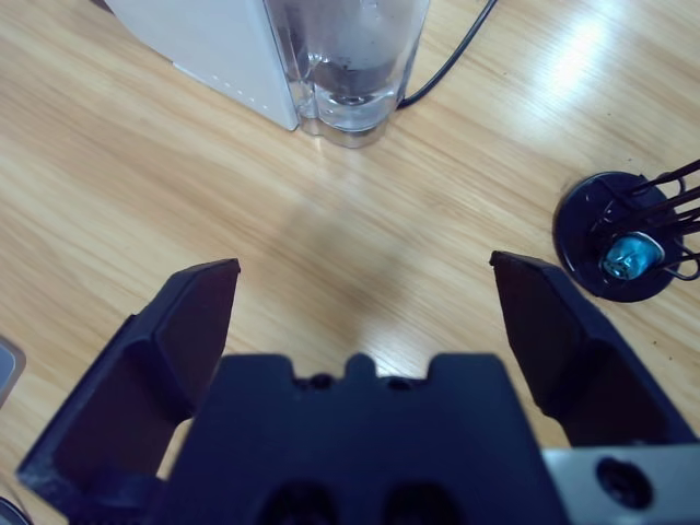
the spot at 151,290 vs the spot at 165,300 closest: The spot at 165,300
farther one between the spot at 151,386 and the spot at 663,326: The spot at 663,326
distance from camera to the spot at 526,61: 29.2 centimetres
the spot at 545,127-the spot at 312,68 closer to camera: The spot at 312,68
